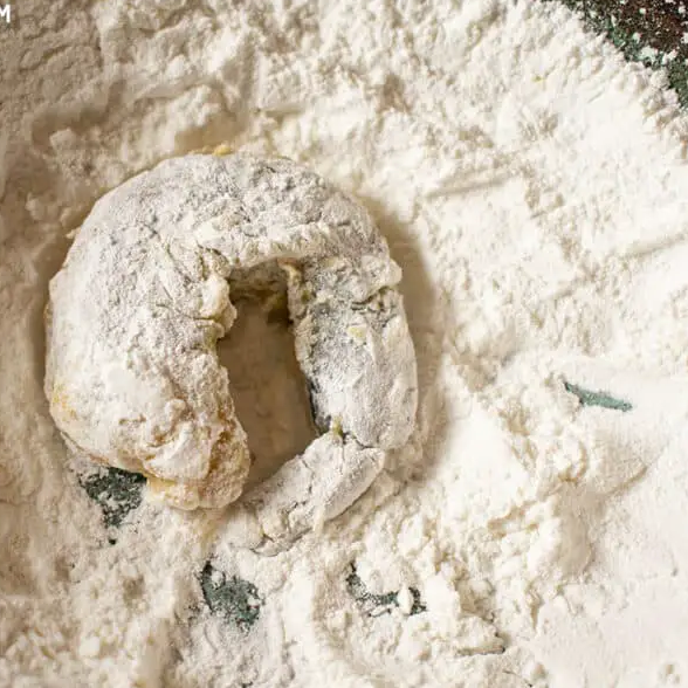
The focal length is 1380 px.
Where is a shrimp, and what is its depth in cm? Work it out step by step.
Position in the image: (181, 317)
Edges: (77, 238), (400, 442)
Size in pixels = sqrt((400 - 77)^2 + (442 - 238)^2) = 382 px
Actual size ≈ 5.5 cm
Depth = focal length * actual size / size in pixels = 1380 * 5.5 / 382 = 19.9 cm
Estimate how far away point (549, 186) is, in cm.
21.2
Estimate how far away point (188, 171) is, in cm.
20.4
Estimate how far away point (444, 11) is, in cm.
21.2
